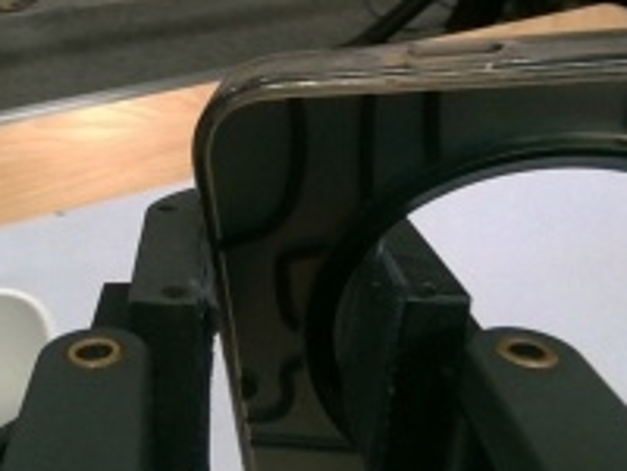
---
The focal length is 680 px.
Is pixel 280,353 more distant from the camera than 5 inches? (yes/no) No.
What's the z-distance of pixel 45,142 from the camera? 17.8 inches.
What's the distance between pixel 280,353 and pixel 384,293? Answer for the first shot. 0.8 inches.
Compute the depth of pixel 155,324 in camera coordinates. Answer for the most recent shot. 3.0 inches.
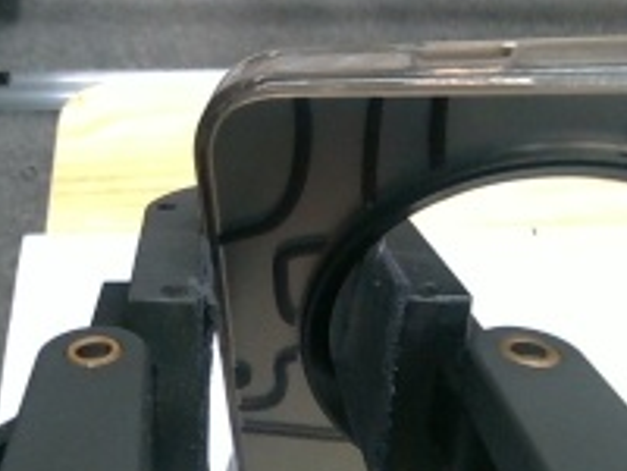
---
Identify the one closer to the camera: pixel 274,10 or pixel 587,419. Pixel 587,419.
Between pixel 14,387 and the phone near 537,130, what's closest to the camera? The phone near 537,130.
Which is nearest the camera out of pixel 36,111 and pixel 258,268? Pixel 258,268.
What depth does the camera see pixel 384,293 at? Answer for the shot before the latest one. 3.2 inches.
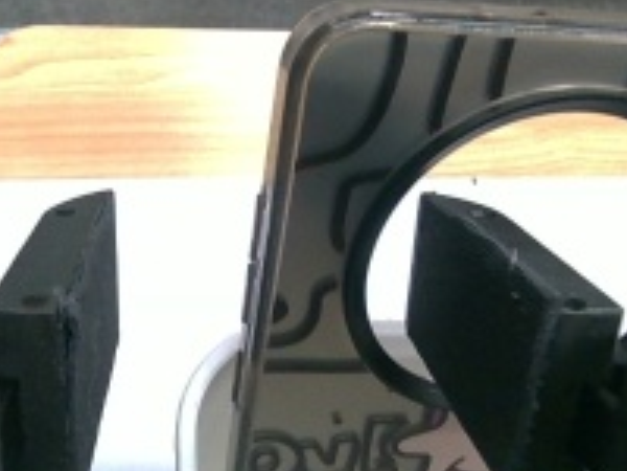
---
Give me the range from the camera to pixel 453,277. 3.8 inches.
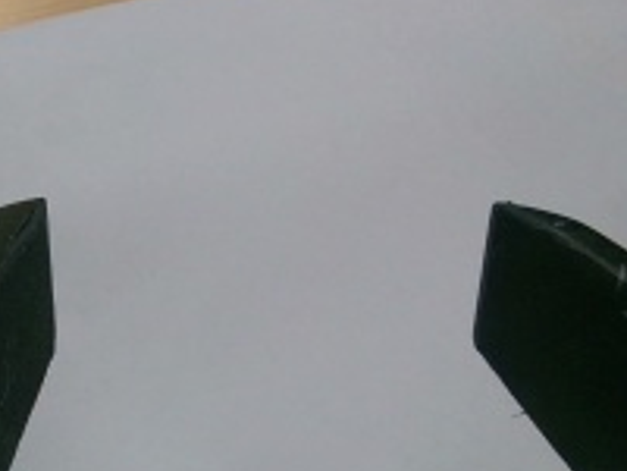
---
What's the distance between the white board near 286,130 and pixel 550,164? 6.6 inches.
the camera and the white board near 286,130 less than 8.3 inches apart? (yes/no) No.
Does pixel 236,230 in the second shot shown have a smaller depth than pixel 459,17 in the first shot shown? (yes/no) Yes.
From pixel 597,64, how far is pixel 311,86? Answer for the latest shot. 9.1 inches.
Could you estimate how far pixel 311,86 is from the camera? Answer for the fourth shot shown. 15.2 inches.
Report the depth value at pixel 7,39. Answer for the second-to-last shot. 11.6 inches.
